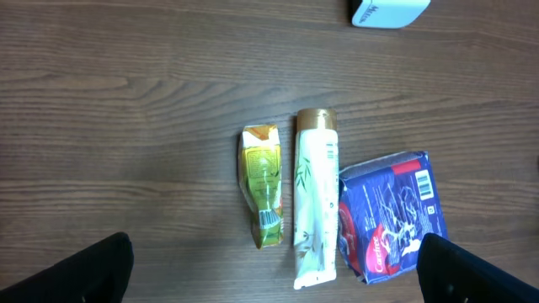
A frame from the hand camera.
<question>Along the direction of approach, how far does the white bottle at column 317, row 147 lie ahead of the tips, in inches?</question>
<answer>8.2 inches</answer>
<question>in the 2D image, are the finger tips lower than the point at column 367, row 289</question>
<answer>No</answer>
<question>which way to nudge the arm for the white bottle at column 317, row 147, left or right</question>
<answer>Right</answer>
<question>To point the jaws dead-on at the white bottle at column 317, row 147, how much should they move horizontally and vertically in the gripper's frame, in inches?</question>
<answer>2.1 inches to the right; 2.3 inches down</answer>
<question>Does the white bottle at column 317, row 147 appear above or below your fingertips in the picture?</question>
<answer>Above</answer>
